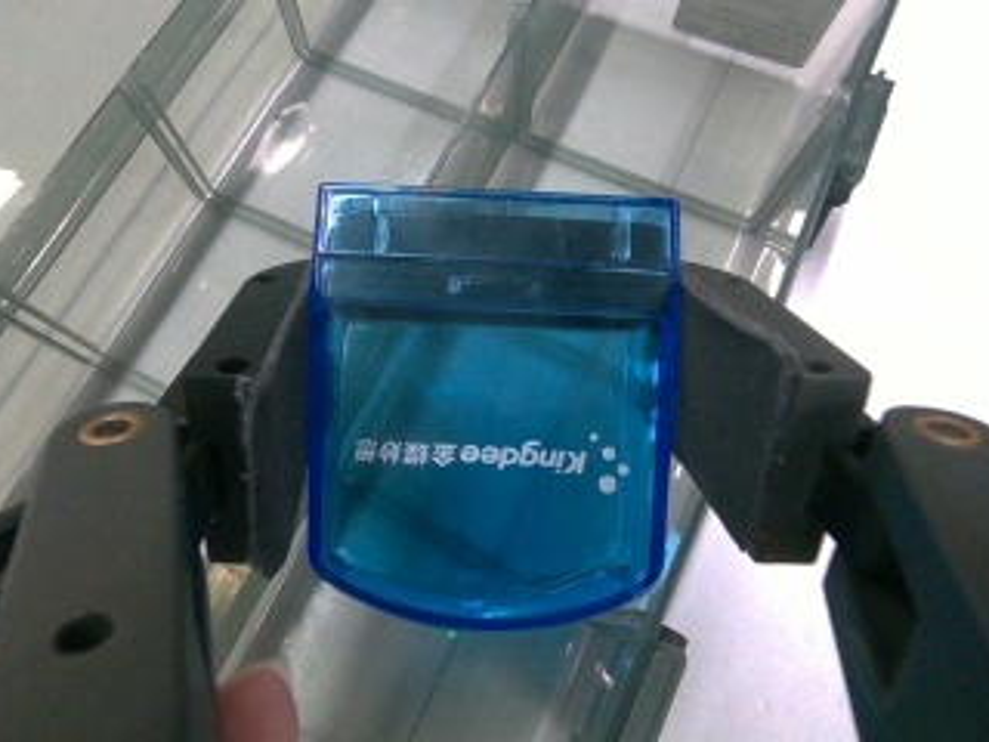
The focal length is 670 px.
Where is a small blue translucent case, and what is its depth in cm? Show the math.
Location: (496, 301)
Endpoints: (483, 627), (500, 191)
Span in pixels = sqrt((500 - 483)**2 + (627 - 191)**2) = 436 px
Physical span ~ 5.5 cm
Distance = focal length * physical span / span in pixels = 670 * 5.5 / 436 = 8.5 cm
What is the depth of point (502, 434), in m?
0.08
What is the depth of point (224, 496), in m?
0.07
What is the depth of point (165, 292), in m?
0.16
